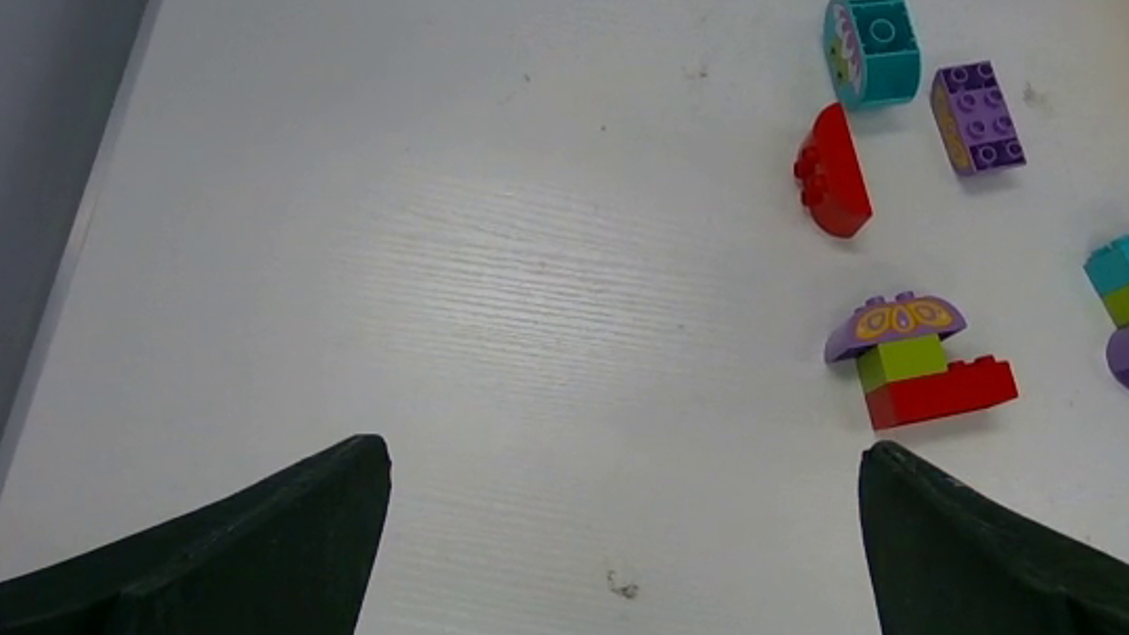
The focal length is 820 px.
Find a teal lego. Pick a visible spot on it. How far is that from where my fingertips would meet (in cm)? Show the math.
Where the fingertips would meet: pixel (616, 456), depth: about 14.9 cm
Teal lego: pixel (872, 51), depth: about 42.0 cm
Forward = object depth - fingertip depth = 42.0 - 14.9 = 27.1 cm
Right of the fingertips: about 12.1 cm
Down from the fingertips: about -17.7 cm
Total distance = sqrt(forward^2 + right^2 + down^2) = sqrt(27.1^2 + 12.1^2 + (-17.7)^2) = 34.6 cm
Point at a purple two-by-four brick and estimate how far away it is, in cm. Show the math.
Position in the image: (979, 107)
Edges: (968, 66), (997, 169)
Size in the image = sqrt((997 - 968)^2 + (169 - 66)^2) = 107 px
Actual size: about 6.0 cm
Distance from the camera = focal length * actual size / size in the image = 820 * 6.0 / 107 = 46.0 cm
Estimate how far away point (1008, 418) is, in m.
0.42
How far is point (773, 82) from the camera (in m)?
0.45
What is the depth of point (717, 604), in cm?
38.4
